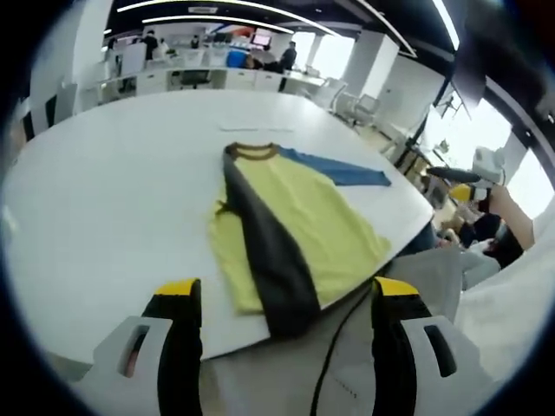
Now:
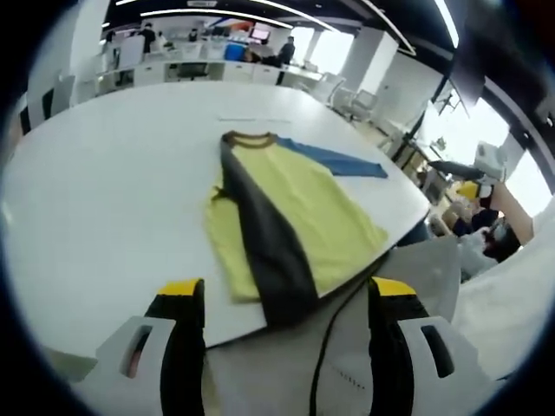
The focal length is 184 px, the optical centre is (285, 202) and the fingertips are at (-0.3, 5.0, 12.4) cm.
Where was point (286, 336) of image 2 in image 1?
[290, 347]
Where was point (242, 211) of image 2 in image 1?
[245, 225]
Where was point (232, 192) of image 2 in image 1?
[236, 206]
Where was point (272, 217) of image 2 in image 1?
[275, 231]
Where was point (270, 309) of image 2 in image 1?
[274, 321]
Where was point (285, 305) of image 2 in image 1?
[288, 317]
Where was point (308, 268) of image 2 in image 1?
[310, 281]
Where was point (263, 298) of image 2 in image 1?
[266, 311]
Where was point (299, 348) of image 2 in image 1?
[303, 358]
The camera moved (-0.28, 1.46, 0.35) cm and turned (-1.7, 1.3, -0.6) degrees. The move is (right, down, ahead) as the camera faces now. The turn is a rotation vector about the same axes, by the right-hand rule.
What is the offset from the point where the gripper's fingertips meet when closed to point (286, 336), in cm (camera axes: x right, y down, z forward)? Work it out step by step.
In image 1: (290, 347)
Lens distortion: too large to triangulate
Depth by eye ≈ 20.3 cm
Right of the camera ≈ 0.2 cm
Down from the camera ≈ 18.3 cm
From the fingertips = (right, down, depth) − fingertips = (0.2, 18.3, 20.3) − (-0.3, 5.0, 12.4) = (0.5, 13.3, 7.9) cm
Is that point where the fingertips would close? no
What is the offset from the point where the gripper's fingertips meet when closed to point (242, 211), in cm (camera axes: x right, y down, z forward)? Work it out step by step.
In image 1: (245, 225)
Lens distortion: small
Without the rotation = (245, 225) rotated by (1.7, -1.3, 0.6) degrees = (241, 219)
Parallax in y = 219 − 211 = 8 px, too small to triangulate
Depth by eye ≈ 31.4 cm
Right of the camera = (x − centre x) × depth ÷ focal length = (242 − 285) × 31.4 ÷ 184 = -7.3 cm
Down from the camera = (y − centre y) × depth ÷ focal length = (211 − 202) × 31.4 ÷ 184 = 1.5 cm
From the fingertips = (right, down, depth) − fingertips = (-7.3, 1.5, 31.4) − (-0.3, 5.0, 12.4) = (-7.0, -3.5, 19.0) cm
Is that point where the fingertips would close? no
